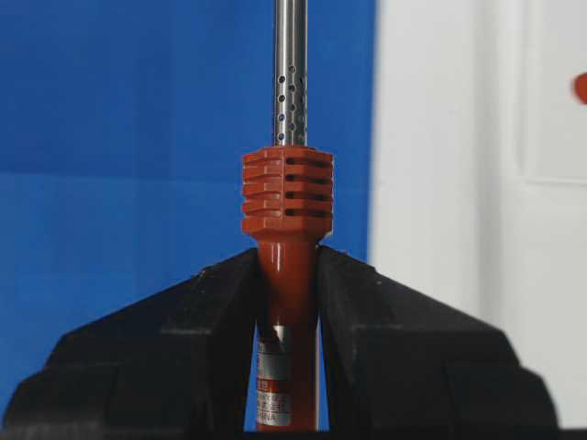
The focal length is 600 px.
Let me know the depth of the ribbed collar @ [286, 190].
147 millimeters.
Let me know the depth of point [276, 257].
149 millimeters.
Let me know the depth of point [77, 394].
69 millimeters.
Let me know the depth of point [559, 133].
325 millimeters.
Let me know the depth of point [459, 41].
331 millimeters.
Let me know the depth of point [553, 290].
332 millimeters.
